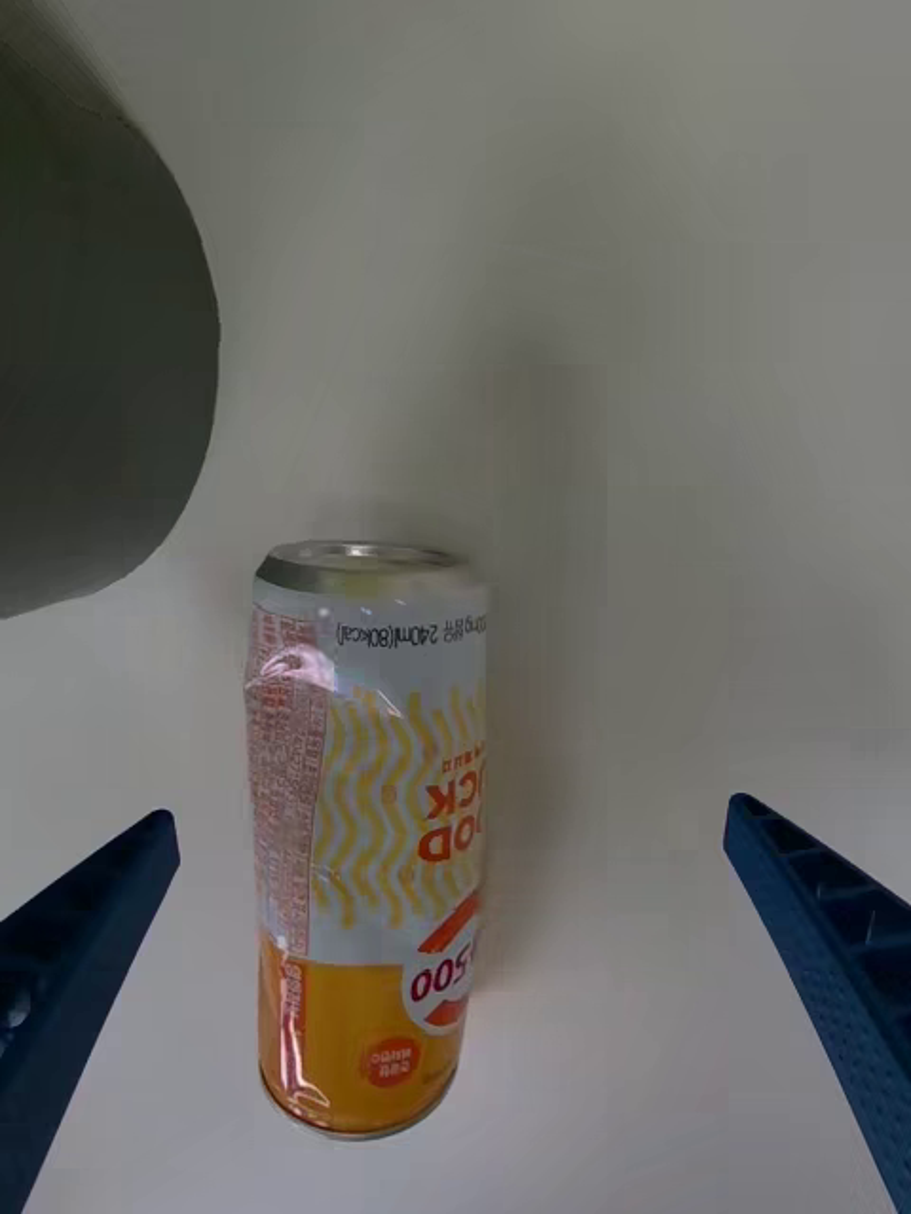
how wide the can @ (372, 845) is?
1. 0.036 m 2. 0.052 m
2. 0.052 m
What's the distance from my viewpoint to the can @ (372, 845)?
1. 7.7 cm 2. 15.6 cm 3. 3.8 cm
2. 15.6 cm
